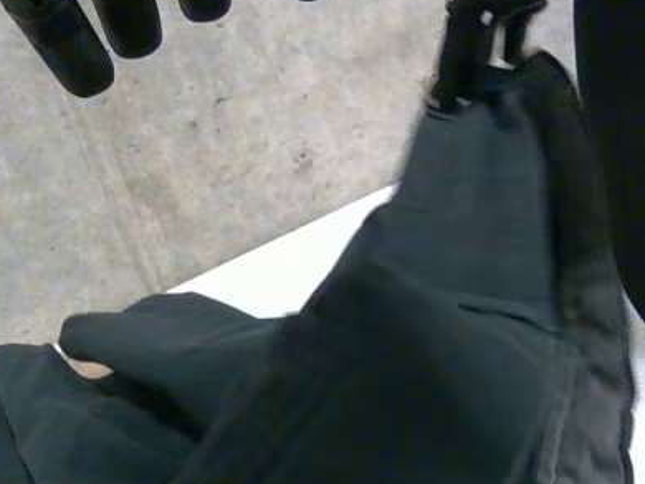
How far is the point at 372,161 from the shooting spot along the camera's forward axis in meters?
0.814

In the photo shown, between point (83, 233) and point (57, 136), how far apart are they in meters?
0.097

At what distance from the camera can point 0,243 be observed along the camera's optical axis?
0.606 metres

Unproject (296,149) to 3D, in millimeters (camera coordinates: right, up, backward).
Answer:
(-30, 107, -756)

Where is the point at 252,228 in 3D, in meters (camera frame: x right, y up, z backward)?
(-0.080, 0.015, -0.739)

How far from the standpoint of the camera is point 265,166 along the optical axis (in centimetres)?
73.7

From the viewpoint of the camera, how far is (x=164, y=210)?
26.89 inches

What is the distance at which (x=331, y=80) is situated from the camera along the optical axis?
2.518 feet

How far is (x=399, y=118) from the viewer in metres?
0.826

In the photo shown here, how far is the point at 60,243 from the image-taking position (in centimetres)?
63.3

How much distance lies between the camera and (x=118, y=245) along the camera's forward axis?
0.663m

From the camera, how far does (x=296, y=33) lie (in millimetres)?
736

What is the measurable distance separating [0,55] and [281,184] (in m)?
0.312

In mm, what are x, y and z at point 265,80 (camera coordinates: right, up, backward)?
(-63, 180, -723)

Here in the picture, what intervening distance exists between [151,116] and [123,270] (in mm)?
160

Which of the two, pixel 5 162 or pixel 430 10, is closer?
pixel 5 162

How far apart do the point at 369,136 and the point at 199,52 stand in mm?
237

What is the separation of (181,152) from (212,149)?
0.115ft

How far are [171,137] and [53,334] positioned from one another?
0.755 ft
